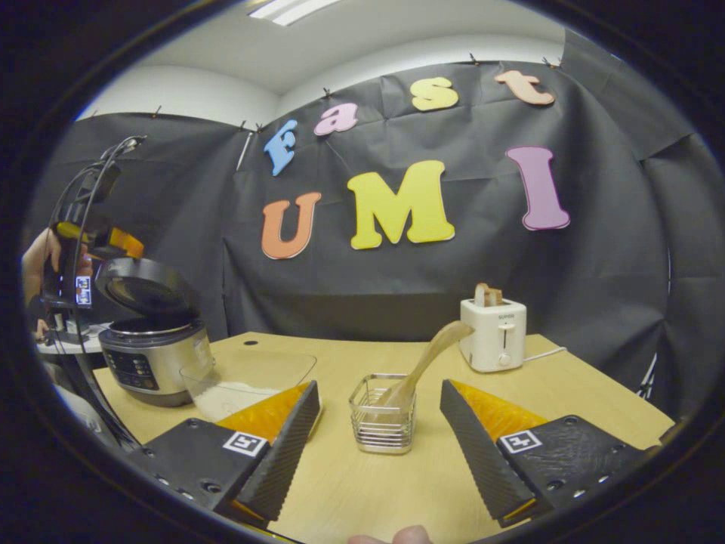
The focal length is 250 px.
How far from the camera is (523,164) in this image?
1.873 ft

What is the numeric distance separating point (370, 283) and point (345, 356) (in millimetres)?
274

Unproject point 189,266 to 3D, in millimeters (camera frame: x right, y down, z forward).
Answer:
(-886, -58, 1038)

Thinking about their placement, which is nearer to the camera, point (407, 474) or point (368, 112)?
point (407, 474)

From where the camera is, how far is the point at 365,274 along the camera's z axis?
2.665 feet

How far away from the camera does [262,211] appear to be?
111.4 cm

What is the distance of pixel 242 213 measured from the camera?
3.902ft

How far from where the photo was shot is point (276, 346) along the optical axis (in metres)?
0.80

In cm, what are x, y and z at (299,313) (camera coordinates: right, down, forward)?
(-24.9, 18.2, 94.3)

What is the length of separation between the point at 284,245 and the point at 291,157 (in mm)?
536

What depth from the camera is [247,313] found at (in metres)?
1.09

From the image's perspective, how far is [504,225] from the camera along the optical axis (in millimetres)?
609

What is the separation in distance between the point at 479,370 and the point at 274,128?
1.68m

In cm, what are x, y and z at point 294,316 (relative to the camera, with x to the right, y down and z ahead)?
(-27.2, 19.8, 95.3)

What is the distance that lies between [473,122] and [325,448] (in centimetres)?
106.2

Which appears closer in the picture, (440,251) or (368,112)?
(440,251)

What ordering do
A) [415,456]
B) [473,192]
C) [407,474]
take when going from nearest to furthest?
[407,474], [415,456], [473,192]

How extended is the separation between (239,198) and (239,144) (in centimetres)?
50.8

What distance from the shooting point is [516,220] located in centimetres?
59.2

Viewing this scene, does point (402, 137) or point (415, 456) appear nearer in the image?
point (415, 456)

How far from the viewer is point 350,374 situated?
1.773ft

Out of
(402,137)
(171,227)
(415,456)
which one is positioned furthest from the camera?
(171,227)

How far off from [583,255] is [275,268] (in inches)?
44.49
